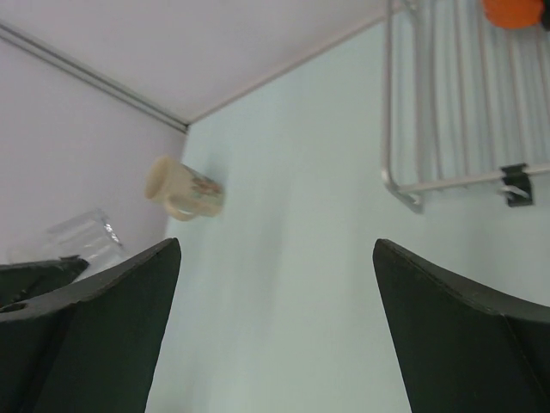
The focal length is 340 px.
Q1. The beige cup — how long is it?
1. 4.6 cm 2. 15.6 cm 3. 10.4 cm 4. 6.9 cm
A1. 2

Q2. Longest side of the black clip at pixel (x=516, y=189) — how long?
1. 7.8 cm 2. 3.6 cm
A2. 2

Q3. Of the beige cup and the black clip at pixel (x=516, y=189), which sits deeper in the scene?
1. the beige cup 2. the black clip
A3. 1

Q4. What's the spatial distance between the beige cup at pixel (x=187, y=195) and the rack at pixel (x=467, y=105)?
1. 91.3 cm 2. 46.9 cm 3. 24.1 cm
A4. 2

